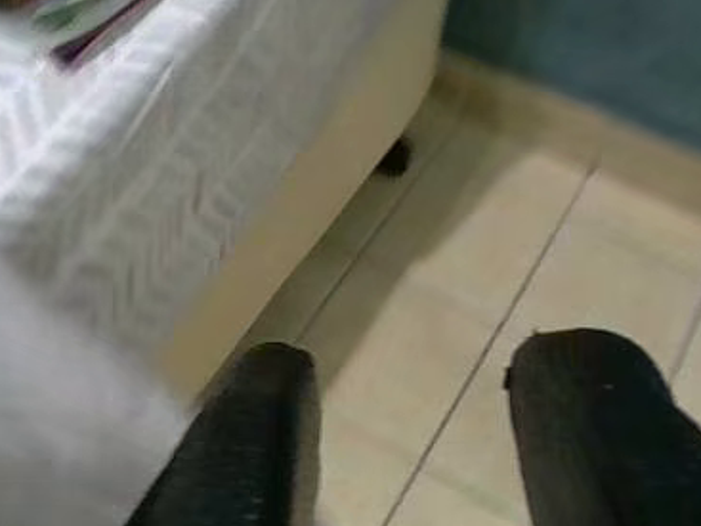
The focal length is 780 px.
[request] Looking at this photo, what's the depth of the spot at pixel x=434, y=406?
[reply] 854 mm
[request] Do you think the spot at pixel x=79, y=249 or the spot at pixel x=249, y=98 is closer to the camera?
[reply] The spot at pixel x=79, y=249
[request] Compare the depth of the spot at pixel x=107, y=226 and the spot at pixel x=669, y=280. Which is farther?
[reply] The spot at pixel x=669, y=280
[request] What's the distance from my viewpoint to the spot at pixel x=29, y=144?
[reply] 461 mm
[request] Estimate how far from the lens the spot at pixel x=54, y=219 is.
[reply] 453 mm
